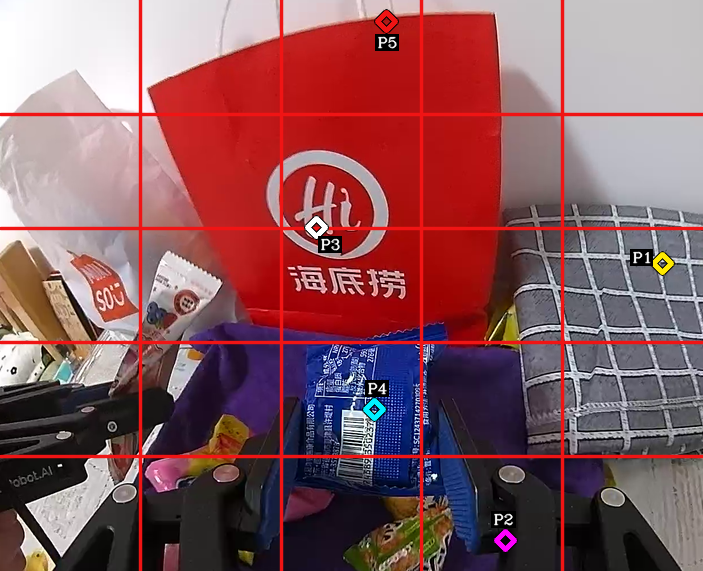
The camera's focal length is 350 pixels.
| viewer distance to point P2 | 0.05 m |
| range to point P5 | 0.14 m |
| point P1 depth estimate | 0.24 m |
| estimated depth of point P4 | 0.11 m |
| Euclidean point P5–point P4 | 0.18 m |
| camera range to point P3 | 0.24 m |
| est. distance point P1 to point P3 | 0.32 m |
